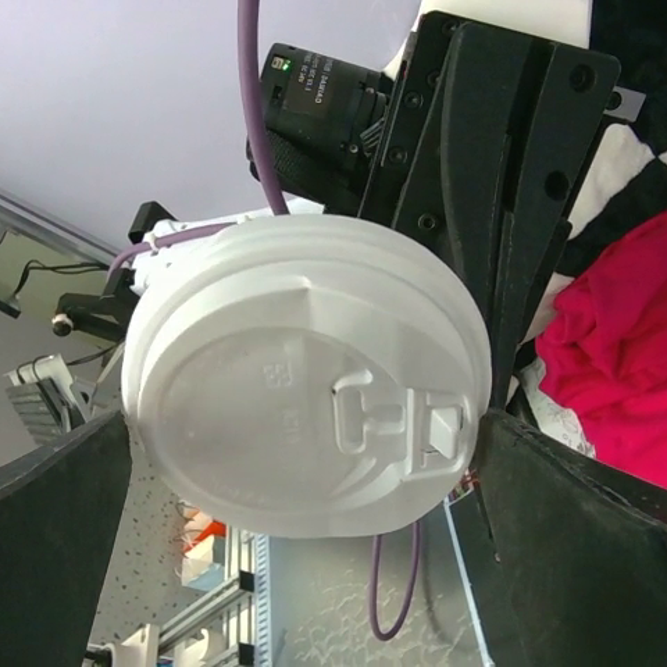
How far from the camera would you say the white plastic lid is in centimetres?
About 12.7 centimeters.
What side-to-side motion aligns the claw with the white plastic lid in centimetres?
Approximately 0.1 centimeters right.
